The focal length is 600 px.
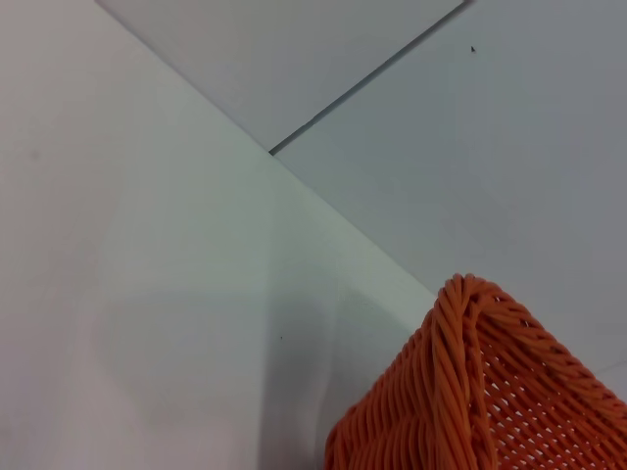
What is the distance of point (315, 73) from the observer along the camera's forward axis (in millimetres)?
367

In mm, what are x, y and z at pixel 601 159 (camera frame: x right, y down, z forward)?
(186, -50, 381)

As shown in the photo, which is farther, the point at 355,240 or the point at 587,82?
the point at 355,240

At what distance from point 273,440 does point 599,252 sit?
0.309m

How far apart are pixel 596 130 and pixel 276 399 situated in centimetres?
24.9

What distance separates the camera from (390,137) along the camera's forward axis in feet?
1.294

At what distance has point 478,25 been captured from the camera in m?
0.329

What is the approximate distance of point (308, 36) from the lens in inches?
13.75

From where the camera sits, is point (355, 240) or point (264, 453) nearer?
point (264, 453)

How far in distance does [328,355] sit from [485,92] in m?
0.182

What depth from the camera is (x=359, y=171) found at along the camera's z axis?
42.1cm

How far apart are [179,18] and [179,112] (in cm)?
5.4

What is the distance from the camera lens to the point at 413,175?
1.379ft

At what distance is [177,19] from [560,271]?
0.344 meters

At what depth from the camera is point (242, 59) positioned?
0.365 metres

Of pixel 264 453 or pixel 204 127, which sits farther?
pixel 204 127

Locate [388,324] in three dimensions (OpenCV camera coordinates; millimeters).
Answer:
(58, 62, 424)

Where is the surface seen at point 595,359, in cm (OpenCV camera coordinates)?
(27.8, 11.8, 58.3)

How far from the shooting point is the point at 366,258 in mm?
456

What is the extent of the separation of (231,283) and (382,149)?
6.04 inches

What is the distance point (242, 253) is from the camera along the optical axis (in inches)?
13.07
